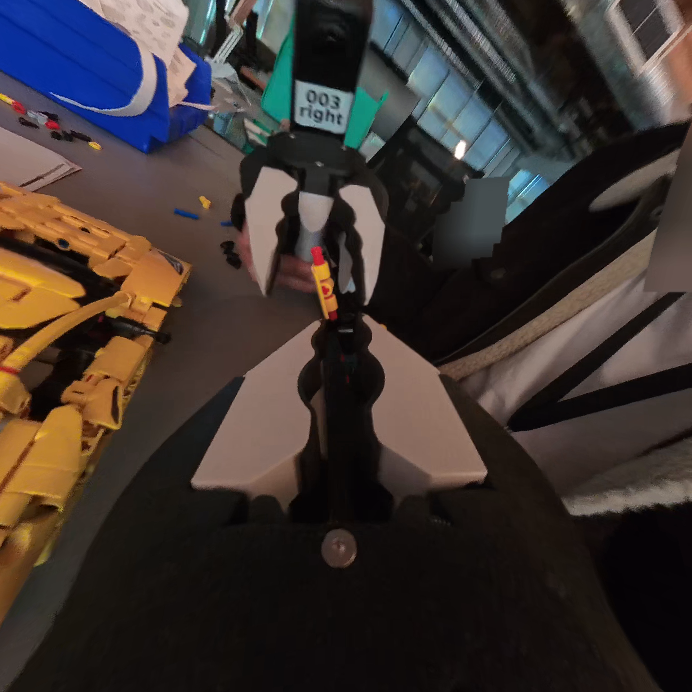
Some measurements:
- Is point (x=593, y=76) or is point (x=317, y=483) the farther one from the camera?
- Point (x=593, y=76), by depth.
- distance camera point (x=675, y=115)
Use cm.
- That's 299 cm.
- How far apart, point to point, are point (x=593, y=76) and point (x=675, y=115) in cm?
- 113 cm
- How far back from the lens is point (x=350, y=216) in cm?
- Around 19 cm.
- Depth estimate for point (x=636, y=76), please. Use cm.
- 265 cm or so.
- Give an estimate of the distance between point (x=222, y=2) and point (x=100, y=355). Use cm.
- Looks like 327 cm.
